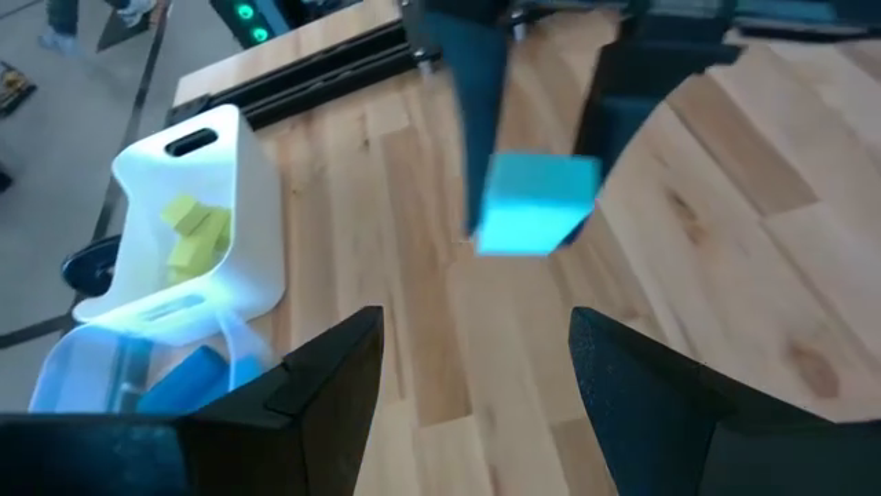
In this image, the white bin @ (203,160) sits on the gripper's left.
The planar move that aligns the end effector with the blue block @ (543,186) is 2.1 cm right and 2.7 cm up.
The white bin @ (203,160) lies at roughly 44.8 cm from the camera.
The approach-axis offset between the TCP and the blue block @ (543,186) is 4.3 cm.
